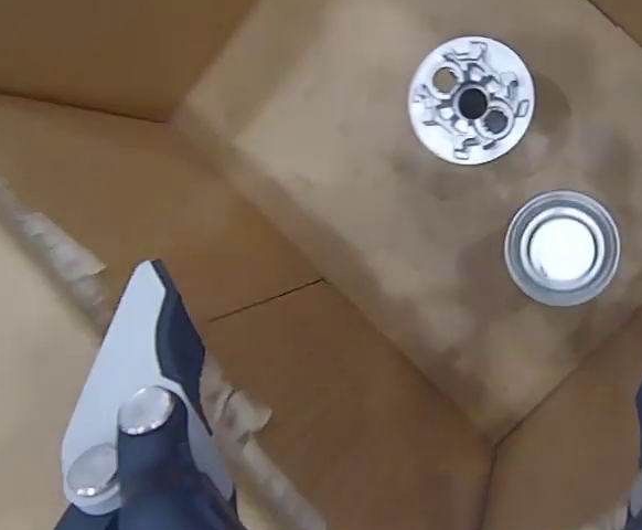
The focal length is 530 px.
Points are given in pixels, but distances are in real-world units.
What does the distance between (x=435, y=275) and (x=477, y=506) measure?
0.12 metres

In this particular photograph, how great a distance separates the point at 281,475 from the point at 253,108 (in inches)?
8.59

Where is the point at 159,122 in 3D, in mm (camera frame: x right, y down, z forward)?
(-99, -87, 356)

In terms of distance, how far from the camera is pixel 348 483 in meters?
0.22

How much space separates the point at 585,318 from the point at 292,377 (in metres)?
0.15

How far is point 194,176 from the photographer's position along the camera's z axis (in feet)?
1.08

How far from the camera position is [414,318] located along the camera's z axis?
316 mm

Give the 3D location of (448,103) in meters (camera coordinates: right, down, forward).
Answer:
(0.056, -0.073, 0.240)

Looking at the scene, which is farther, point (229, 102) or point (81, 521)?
point (229, 102)

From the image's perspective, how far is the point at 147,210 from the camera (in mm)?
272

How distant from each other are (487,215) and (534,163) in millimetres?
39

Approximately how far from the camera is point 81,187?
0.837ft

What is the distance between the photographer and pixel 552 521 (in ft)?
0.62

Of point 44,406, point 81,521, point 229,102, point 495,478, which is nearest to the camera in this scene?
point 81,521

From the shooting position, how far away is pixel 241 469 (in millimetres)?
199

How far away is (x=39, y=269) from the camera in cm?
21.1

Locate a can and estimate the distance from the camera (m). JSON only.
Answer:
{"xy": [474, 117], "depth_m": 0.236}

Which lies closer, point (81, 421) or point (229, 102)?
point (81, 421)
